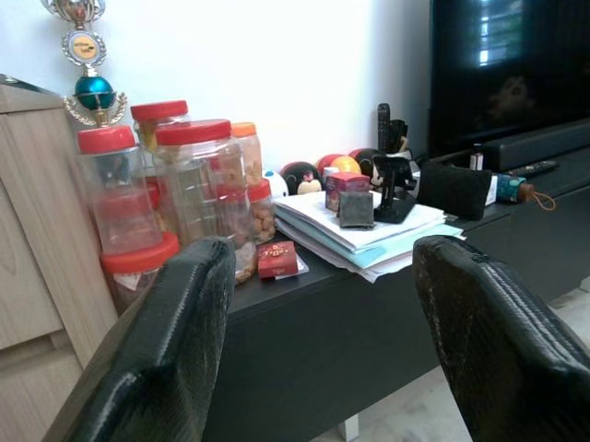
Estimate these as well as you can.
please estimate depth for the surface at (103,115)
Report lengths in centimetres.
Its depth is about 73.4cm.

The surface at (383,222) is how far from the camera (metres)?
About 0.685m from the camera.

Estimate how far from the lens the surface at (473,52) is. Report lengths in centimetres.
That's 97.3cm.

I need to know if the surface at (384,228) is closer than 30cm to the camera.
No

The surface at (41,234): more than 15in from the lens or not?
No

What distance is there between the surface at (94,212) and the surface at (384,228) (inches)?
Somewhere around 17.8in.

